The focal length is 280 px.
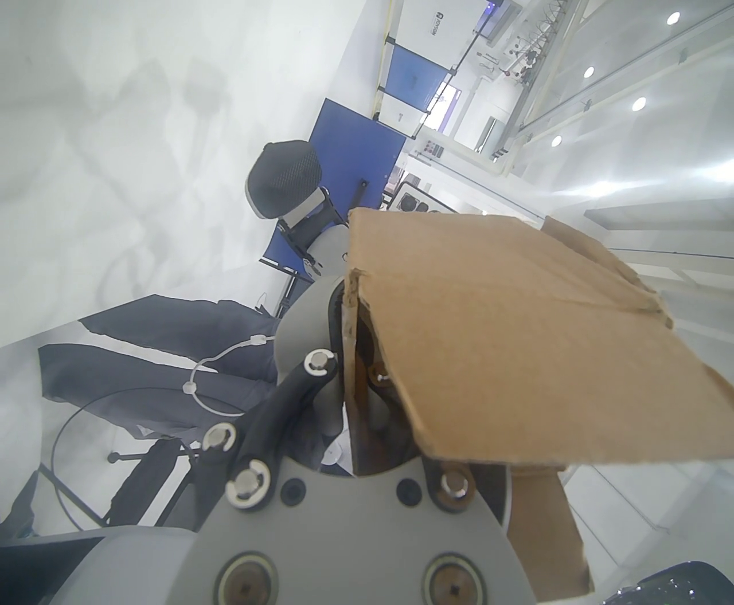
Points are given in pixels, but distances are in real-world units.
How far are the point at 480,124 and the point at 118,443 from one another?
713.9cm

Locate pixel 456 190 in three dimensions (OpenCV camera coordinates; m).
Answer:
(1.996, -2.222, 5.411)

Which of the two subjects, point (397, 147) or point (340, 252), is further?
point (397, 147)

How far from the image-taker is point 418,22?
3.12 metres

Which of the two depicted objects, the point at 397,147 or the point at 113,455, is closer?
the point at 397,147

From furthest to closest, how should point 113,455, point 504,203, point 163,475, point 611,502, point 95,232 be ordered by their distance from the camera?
point 504,203
point 611,502
point 113,455
point 163,475
point 95,232

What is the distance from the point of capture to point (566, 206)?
4734mm

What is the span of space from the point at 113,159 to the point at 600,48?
6.55 metres

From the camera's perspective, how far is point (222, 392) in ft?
2.42

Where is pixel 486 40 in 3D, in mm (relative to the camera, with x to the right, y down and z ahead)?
(2354, -4727, 4626)

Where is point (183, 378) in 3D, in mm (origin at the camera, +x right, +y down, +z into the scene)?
(-470, 208, 730)

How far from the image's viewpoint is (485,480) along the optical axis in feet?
0.21

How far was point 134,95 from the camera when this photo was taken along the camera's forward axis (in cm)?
16.2

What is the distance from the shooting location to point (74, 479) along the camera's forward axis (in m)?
1.22

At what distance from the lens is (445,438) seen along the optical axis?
0.206 ft

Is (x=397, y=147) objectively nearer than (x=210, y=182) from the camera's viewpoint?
No

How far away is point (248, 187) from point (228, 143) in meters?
0.17

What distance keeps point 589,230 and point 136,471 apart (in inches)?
258.56

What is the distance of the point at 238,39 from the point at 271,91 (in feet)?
0.35

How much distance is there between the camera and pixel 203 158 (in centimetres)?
26.5

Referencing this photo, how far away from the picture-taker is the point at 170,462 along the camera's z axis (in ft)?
4.11

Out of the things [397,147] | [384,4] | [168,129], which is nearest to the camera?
[168,129]

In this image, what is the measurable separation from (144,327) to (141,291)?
704 mm
